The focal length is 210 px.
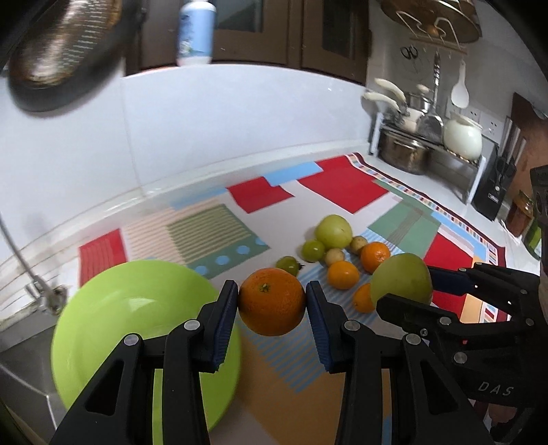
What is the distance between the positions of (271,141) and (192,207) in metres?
0.219

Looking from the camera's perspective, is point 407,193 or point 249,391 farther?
point 407,193

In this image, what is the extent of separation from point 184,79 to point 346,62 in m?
0.543

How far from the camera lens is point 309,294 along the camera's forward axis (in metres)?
0.110

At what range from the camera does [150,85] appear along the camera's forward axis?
0.709ft

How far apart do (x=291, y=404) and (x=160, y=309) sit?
0.529 feet

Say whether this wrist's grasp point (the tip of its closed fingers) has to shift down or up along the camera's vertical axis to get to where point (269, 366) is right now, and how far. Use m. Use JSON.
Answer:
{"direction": "down", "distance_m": 0.085}

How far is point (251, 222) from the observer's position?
0.328m

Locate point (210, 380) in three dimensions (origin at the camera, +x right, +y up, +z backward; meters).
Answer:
(-0.051, -0.122, -0.137)

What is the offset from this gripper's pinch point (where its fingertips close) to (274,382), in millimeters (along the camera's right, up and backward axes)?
(2, -95, -19)

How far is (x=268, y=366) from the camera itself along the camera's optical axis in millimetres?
161

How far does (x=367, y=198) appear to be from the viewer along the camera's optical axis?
40.7 cm

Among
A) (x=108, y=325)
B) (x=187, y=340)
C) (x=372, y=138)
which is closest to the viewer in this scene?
(x=187, y=340)

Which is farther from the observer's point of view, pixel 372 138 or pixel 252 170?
pixel 372 138

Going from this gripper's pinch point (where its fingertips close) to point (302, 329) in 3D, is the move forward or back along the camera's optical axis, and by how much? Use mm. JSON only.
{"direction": "forward", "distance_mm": 61}

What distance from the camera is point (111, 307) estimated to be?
0.594ft

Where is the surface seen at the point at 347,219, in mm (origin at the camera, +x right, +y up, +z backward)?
(130, 22, -345)

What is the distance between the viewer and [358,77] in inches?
21.66

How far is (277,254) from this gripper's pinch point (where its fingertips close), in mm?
145

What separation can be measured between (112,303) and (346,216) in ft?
1.231

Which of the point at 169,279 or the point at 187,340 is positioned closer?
the point at 187,340

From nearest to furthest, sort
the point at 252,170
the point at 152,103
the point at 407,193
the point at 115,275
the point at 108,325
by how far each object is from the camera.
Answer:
the point at 108,325 < the point at 115,275 < the point at 152,103 < the point at 252,170 < the point at 407,193

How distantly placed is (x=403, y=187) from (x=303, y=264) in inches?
16.27

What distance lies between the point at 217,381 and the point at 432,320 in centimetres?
16.0

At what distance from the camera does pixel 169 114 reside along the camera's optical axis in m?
0.264

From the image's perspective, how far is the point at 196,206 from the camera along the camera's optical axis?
343 mm

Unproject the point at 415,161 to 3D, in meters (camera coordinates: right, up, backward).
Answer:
(0.475, 0.234, -0.547)
